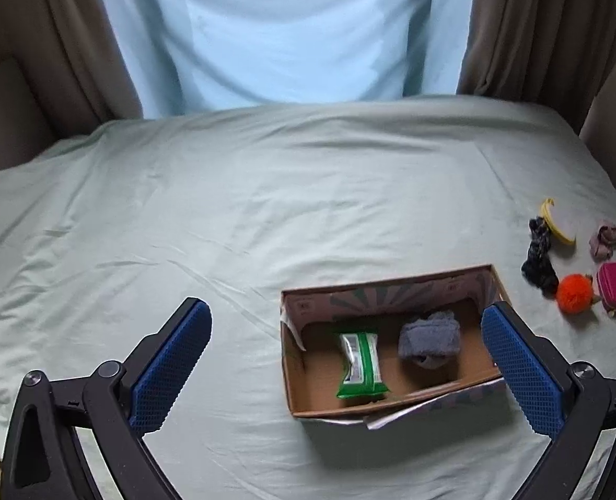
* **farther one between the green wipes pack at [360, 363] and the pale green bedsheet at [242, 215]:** the pale green bedsheet
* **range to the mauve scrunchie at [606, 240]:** 481 mm
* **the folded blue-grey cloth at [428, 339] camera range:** 407 mm
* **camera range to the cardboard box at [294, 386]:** 383 mm
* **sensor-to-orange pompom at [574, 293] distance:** 414 mm
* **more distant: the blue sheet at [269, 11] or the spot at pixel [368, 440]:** the blue sheet at [269, 11]
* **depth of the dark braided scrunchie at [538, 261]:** 490 mm
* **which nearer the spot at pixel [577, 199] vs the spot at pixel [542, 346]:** the spot at pixel [542, 346]
